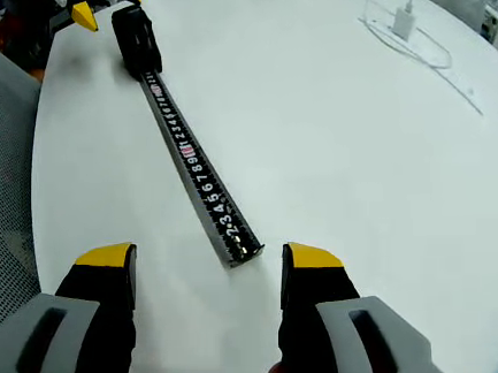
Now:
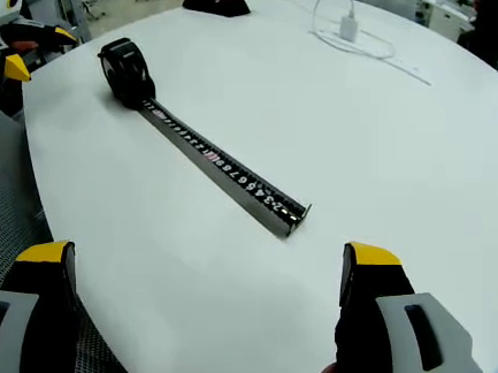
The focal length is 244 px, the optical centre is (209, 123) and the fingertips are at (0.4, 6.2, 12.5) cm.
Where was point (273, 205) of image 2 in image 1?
[227, 227]
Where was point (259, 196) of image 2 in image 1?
[216, 212]
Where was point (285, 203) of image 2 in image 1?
[242, 230]
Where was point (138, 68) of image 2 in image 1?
[141, 39]
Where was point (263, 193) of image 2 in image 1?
[223, 210]
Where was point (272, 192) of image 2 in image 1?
[232, 212]
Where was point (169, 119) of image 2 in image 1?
[164, 97]
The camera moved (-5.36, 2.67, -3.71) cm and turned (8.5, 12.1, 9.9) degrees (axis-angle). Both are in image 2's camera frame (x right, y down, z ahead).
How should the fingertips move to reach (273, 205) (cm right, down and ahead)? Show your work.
Match in image 1: (227, 227)
Lens distortion: small
Corrected for the turn = (227, 227) rotated by (-8.5, -12.1, -9.9) degrees = (197, 272)
Parallax in x = 197 - 273 = -76 px
Pixels from centre = 197 - 209 = -12 px
Depth = (focal length * move right - pixels from centre * move ahead) / parallax = (244 * (-5.36) - (-12) * (-3.71)) / (-76) = (-1307.84 - 44.52) / (-76) = -1352.36 / (-76) = 17.8 cm
Right of the camera ~ 4.9 cm
Down from the camera ~ 6.4 cm
Offset = (right, down, depth) - fingertips = (4.9, 6.4, 17.8) - (0.4, 6.2, 12.5) = (4.5, 0.2, 5.3) cm
Between the fingers? no
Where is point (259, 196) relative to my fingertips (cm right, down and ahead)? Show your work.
Match in image 1: (216, 212)
Lens distortion: small
Corrected for the turn = (216, 212) rotated by (-8.5, -12.1, -9.9) degrees = (183, 259)
Parallax in x = 183 - 259 = -76 px
Pixels from centre = 183 - 209 = -26 px
Depth = (focal length * move right - pixels from centre * move ahead) / parallax = (244 * (-5.36) - (-26) * (-3.71)) / (-76) = (-1307.84 - 96.46) / (-76) = -1404.3 / (-76) = 18.5 cm
Right of the camera ~ 3.9 cm
Down from the camera ~ 5.8 cm
Offset = (right, down, depth) - fingertips = (3.9, 5.8, 18.5) - (0.4, 6.2, 12.5) = (3.5, -0.4, 6.0) cm
Between the fingers? no
